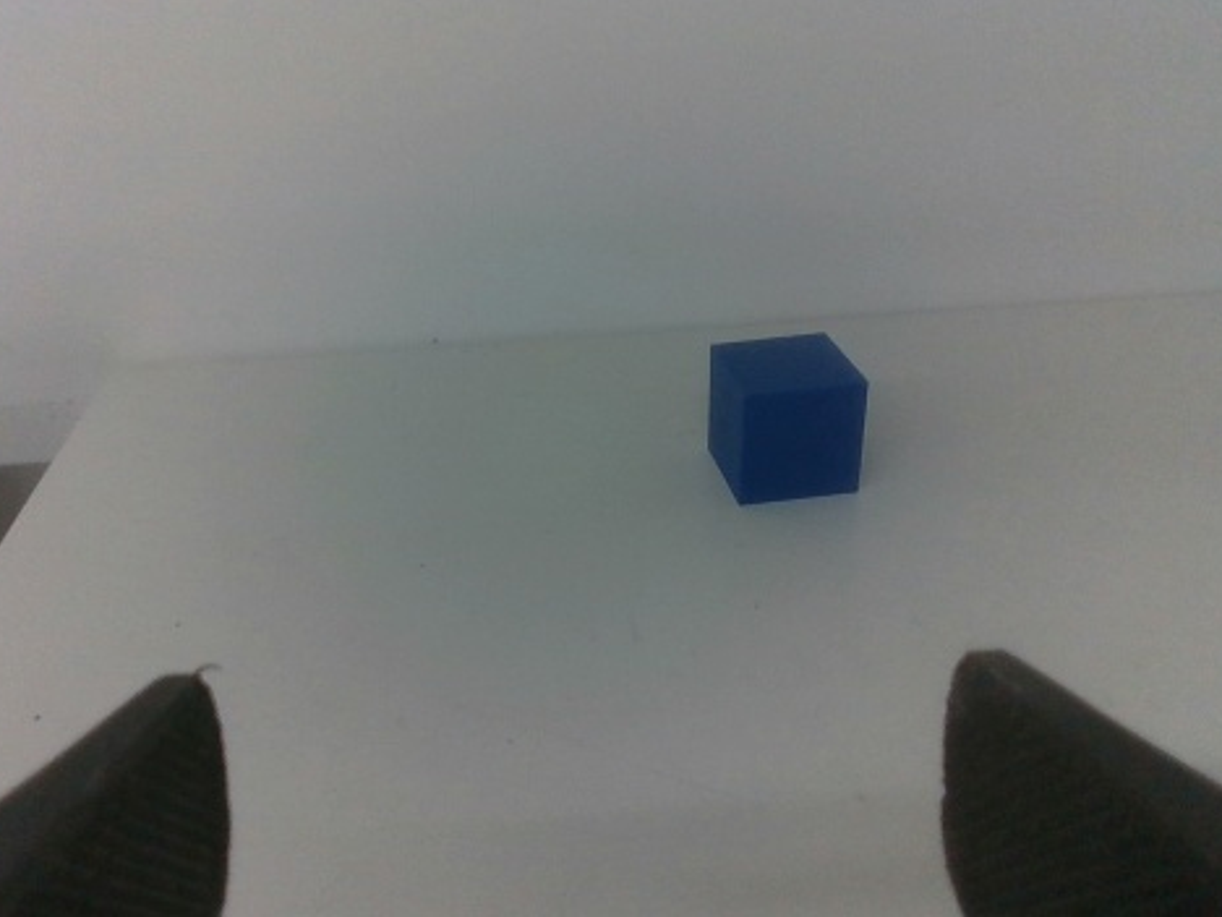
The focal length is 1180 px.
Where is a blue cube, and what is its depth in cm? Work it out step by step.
Location: (787, 385)
Endpoints: (787, 338), (787, 497)
Size in the image = 497 - 338 = 159 px
True size ≈ 6.6 cm
Depth = focal length · true size / size in the image = 1180 · 6.6 / 159 = 49.0 cm
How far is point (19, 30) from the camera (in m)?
0.541
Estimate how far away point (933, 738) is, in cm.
35.6
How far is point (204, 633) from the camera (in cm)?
41.5
